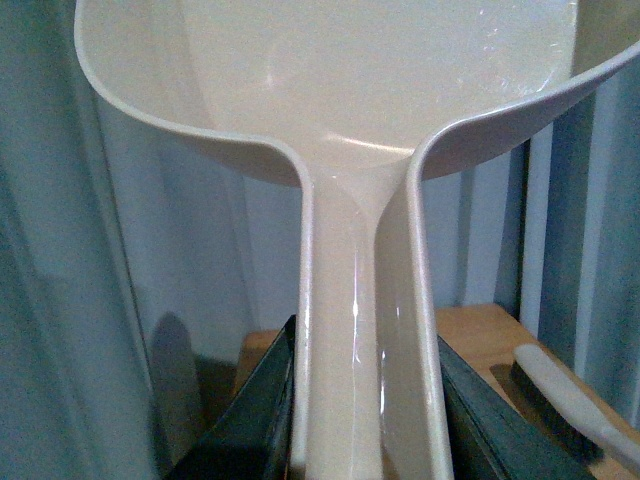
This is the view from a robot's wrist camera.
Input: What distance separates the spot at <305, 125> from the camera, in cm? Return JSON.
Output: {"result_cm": 18}
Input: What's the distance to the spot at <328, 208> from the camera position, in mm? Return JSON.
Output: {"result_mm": 102}
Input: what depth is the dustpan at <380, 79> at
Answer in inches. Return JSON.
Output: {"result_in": 7}
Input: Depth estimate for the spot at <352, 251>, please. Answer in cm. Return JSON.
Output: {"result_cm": 10}
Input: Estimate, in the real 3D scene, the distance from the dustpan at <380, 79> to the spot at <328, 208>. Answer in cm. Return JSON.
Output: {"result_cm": 10}
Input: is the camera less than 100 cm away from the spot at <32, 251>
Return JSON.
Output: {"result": true}
